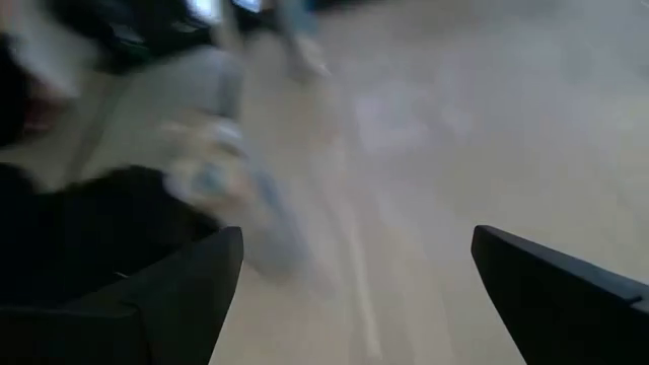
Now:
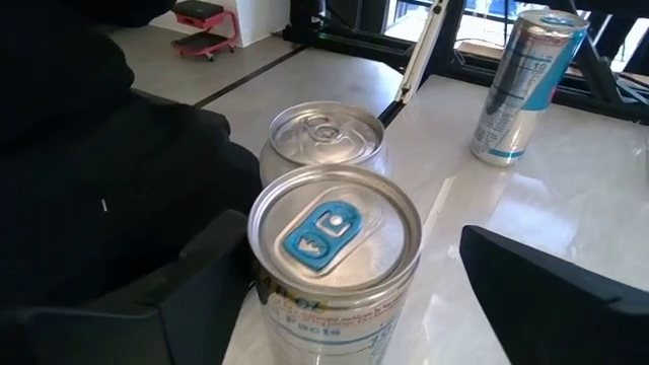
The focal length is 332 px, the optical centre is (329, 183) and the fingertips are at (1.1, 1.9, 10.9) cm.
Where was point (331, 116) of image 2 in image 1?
[199, 126]
